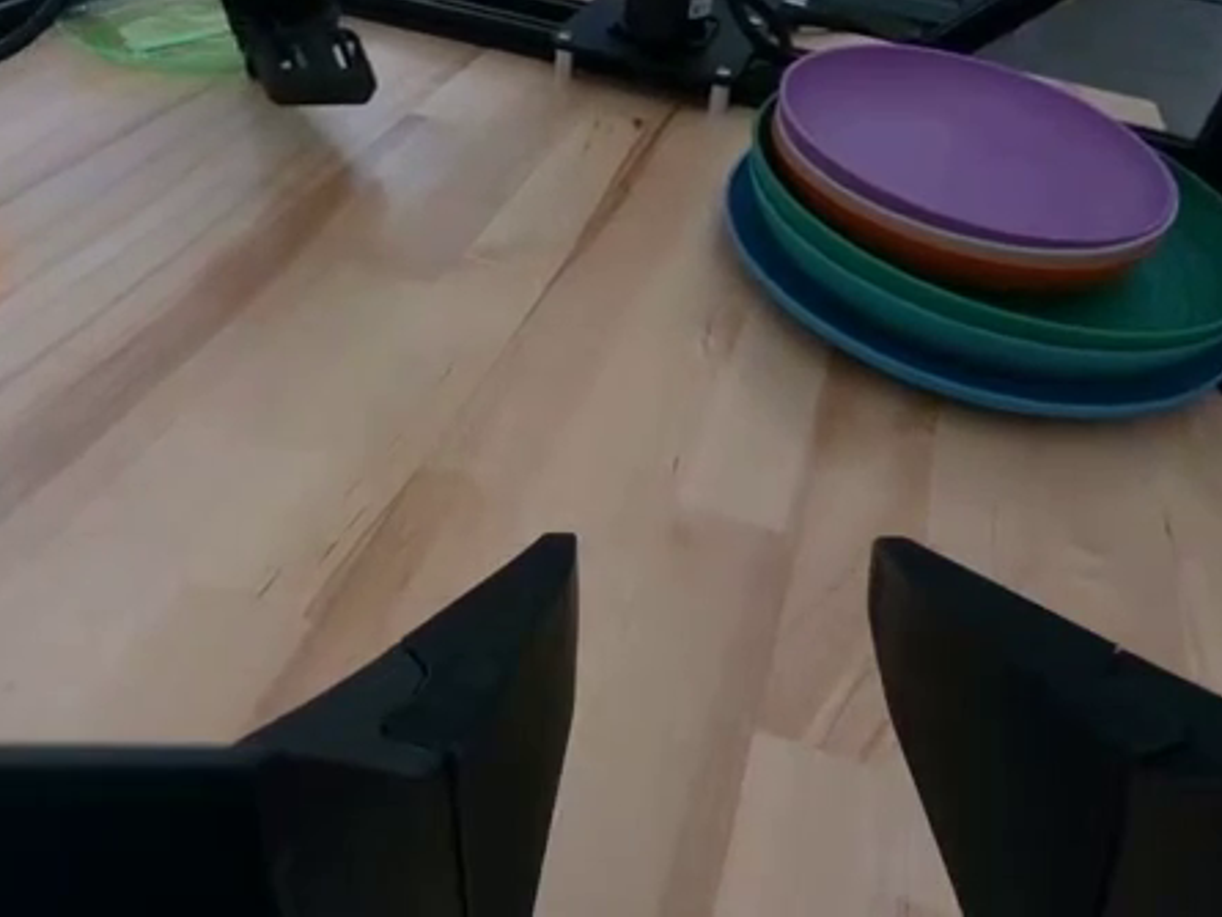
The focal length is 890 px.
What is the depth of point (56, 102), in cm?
49.6
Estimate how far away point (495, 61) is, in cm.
60.2
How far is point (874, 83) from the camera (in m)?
0.46
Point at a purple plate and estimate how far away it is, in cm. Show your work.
Position in the image: (973, 144)
Edges: (784, 94), (1175, 206)
Size in the image = sqrt((1175 - 784)^2 + (206 - 94)^2) = 407 px
Physical size ≈ 18.0 cm
Depth = focal length * physical size / size in the image = 890 * 18.0 / 407 = 39.4 cm
